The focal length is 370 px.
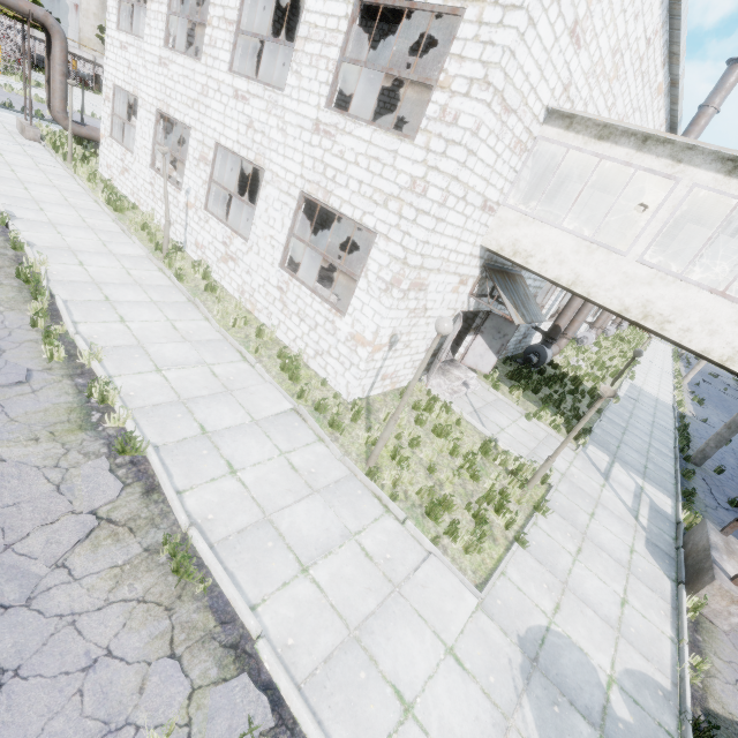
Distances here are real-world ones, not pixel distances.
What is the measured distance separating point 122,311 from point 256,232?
4.20 metres

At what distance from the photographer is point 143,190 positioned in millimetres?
15172

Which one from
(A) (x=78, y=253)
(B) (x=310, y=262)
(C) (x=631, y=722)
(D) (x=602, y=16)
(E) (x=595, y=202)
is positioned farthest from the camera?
(B) (x=310, y=262)

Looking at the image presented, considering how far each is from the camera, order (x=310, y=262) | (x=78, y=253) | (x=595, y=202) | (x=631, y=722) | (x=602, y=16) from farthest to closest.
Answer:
(x=310, y=262) > (x=595, y=202) > (x=78, y=253) > (x=602, y=16) > (x=631, y=722)

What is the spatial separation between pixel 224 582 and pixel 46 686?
5.52 feet

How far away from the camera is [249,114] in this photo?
10.4 metres

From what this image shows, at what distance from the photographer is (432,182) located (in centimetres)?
717

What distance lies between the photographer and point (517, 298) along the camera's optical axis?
10930mm

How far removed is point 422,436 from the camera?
9.33 m

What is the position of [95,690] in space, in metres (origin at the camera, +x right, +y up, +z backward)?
(-2.59, -3.04, -3.49)

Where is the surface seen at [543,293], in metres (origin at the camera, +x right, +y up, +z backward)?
(8.96, 3.87, -18.92)

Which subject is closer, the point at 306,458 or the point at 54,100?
the point at 306,458

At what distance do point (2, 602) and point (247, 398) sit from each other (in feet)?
15.1

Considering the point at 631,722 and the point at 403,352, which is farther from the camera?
the point at 403,352

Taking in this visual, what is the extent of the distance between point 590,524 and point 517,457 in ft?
7.25

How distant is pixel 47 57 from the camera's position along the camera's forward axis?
57.4ft

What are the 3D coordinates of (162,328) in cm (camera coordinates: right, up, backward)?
(-499, 99, -890)

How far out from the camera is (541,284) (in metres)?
15.2

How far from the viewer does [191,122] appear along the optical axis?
12.3 m

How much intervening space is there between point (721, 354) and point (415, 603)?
703cm

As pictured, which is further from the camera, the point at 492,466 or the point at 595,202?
the point at 595,202

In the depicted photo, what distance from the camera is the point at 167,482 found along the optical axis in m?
5.40

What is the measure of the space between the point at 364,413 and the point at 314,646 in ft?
17.2
